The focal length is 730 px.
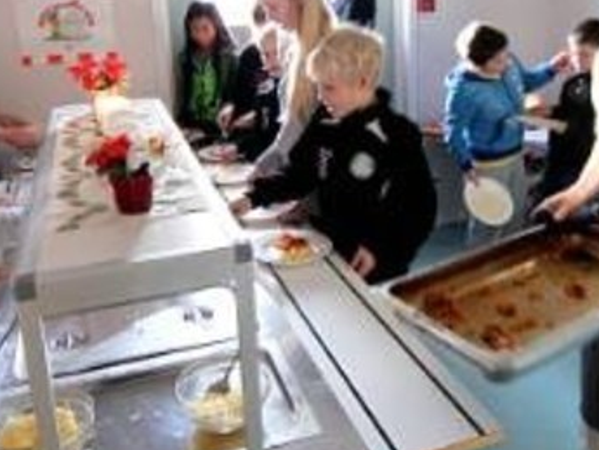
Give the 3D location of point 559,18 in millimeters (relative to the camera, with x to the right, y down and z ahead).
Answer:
(1560, -1241, 4407)

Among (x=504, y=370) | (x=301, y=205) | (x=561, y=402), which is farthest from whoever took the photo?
(x=561, y=402)

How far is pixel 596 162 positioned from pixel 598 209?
11 centimetres

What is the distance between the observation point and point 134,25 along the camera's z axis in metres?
3.58

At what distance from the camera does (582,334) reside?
115 cm

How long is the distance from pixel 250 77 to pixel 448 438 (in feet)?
8.41

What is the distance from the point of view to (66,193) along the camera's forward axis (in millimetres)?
1151

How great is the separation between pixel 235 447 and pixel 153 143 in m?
0.63

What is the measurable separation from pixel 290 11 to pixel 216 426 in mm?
1444

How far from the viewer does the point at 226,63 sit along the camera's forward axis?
3.64 metres

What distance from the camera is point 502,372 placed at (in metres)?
1.05

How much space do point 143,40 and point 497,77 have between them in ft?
5.65

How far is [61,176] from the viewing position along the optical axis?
1263 mm

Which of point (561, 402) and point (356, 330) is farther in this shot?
point (561, 402)

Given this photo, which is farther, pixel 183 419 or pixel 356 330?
pixel 356 330

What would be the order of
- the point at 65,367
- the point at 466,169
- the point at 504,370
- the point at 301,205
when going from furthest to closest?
the point at 466,169 → the point at 301,205 → the point at 65,367 → the point at 504,370

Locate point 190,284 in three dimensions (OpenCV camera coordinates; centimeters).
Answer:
(-13, 7, 85)

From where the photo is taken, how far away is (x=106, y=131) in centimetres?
163

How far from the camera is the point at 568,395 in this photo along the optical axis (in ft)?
8.83

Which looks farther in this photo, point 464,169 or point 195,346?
point 464,169

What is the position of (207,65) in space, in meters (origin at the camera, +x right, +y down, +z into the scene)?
(-0.46, -0.80, 3.62)

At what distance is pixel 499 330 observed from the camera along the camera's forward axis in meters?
1.27

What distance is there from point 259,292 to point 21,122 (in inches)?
88.5
